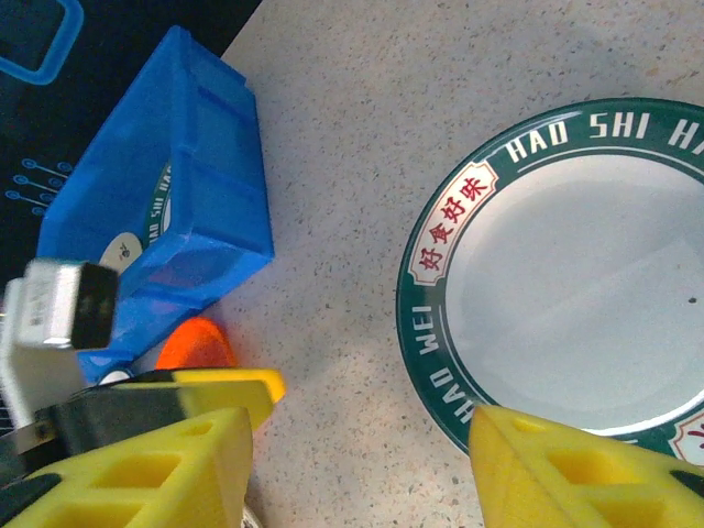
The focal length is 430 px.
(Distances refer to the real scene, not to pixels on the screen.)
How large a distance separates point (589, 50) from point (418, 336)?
0.593 feet

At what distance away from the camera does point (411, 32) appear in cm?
32.6

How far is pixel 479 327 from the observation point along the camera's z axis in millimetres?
234

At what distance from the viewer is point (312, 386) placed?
1.006 ft

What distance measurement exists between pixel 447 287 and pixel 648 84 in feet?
0.460

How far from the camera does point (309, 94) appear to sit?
0.398 meters

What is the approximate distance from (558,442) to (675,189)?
16.5cm

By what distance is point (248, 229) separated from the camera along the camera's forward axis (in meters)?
0.356

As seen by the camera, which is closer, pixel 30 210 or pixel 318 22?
pixel 318 22

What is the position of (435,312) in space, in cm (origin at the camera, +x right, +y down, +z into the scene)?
(4.6, 2.5, 24.4)

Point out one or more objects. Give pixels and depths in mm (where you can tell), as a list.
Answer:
- orange plate [196,343]: 410 mm
- bin [165,209]

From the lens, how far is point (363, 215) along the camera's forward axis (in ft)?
1.031

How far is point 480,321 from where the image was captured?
0.234 meters

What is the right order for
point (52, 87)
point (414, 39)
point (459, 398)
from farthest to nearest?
point (52, 87) > point (414, 39) > point (459, 398)

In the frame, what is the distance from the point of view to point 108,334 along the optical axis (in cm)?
22.5

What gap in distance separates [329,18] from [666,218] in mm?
348

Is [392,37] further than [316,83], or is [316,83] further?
[316,83]

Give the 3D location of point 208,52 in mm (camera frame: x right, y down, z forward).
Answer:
(-142, -211, 417)
